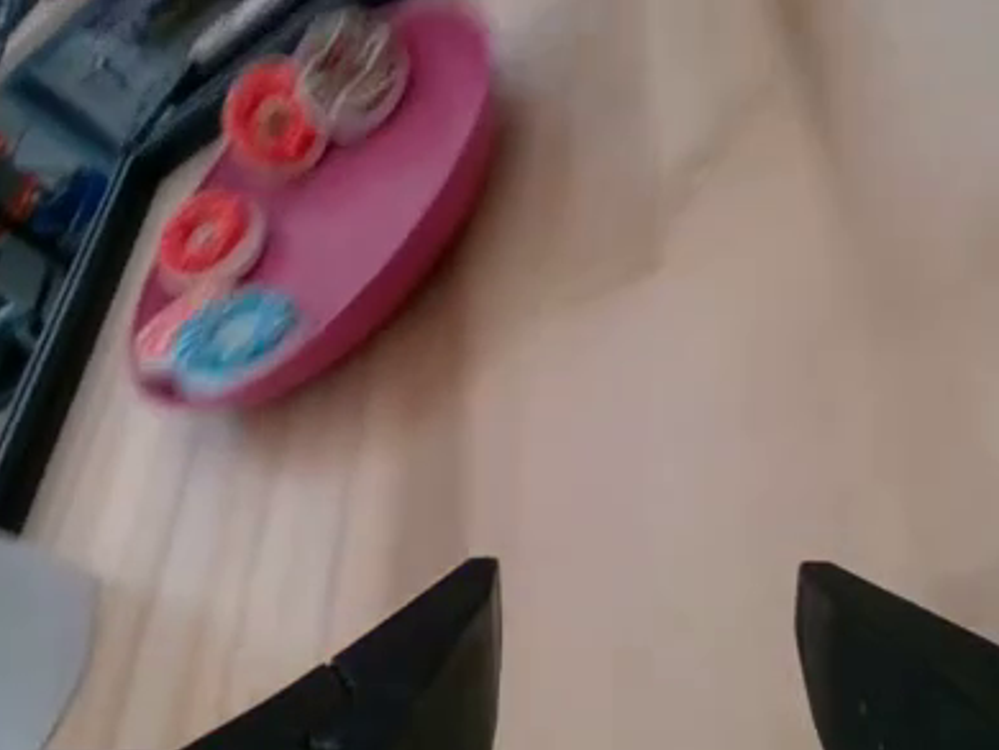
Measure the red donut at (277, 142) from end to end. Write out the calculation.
Real size ≈ 5.0 cm
Edge pixels: (248, 70), (290, 174)
Size in the image = √((290 − 248)² + (174 − 70)²) = 112 px
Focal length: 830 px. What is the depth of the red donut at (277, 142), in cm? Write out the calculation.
Distance = focal length × real size / size in the image = 830 × 5.0 / 112 = 37.1 cm
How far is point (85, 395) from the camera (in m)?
0.417
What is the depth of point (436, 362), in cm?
26.2
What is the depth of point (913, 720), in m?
0.076
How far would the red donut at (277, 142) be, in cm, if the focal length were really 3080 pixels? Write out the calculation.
Distance = focal length × real size / size in the image = 3080 × 5.0 / 112 = 137.5 cm
